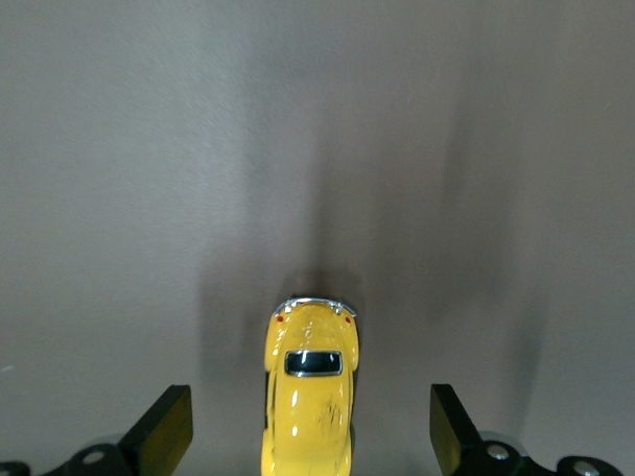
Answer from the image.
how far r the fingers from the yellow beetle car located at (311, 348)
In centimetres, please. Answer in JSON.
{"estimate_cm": 2.0}

